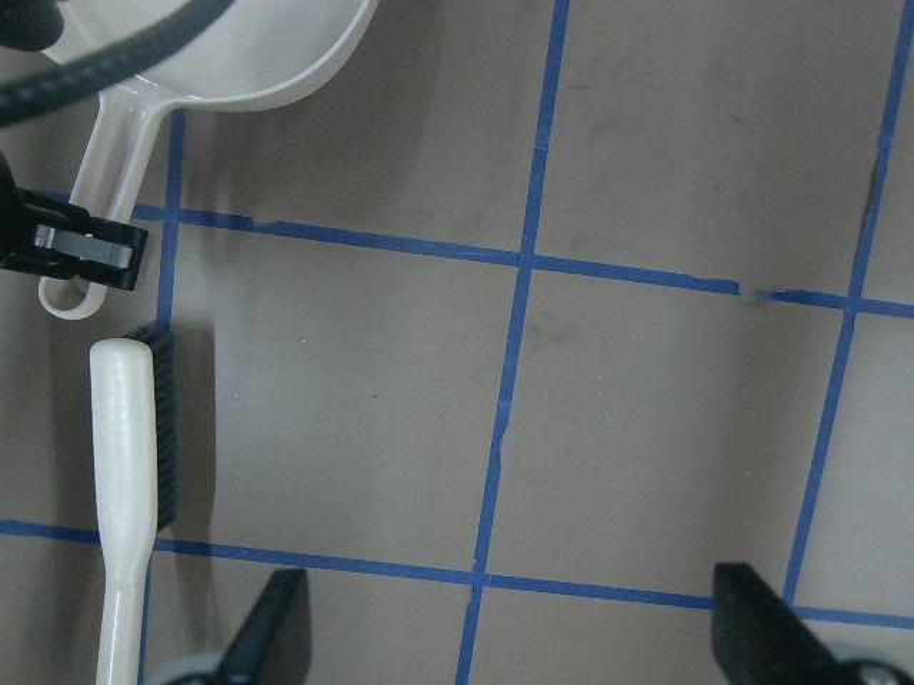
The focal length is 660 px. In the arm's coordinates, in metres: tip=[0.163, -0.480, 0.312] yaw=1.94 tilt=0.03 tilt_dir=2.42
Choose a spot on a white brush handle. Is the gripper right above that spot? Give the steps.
White brush handle: at (122, 363)
Spot straight below the gripper: (467, 389)
Offset right in the picture ≈ -0.214 m
Offset up in the picture ≈ 0.030 m
Picture right, in the arm's axes = (cos(yaw), sin(yaw)) = (cos(1.94), sin(1.94)) = (-0.361, 0.933)
Picture up, in the arm's axes = (-sin(yaw), cos(yaw)) = (-0.933, -0.361)
Move = offset right · picture right + offset up · picture up = -0.214 · (-0.361, 0.933) + 0.030 · (-0.933, -0.361) = (0.049, -0.210) m
Goal = tip + move = (0.163, -0.480) + (0.049, -0.210) = (0.212, -0.690) m
Length of the move = √(0.049² + (-0.210)²) = 0.216 m
Lined up (within 0.02 m)? 0.216 ≥ 0.02, so no
